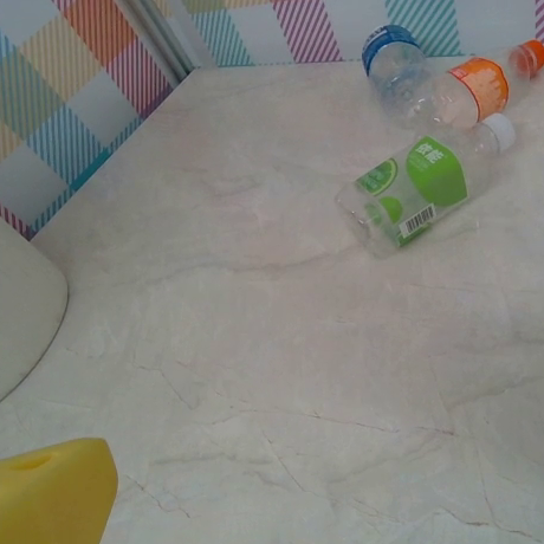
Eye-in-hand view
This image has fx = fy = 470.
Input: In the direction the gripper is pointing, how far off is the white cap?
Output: It's 342 mm.
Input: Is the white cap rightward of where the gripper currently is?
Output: yep
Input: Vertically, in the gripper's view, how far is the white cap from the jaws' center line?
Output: Roughly 20 mm up.
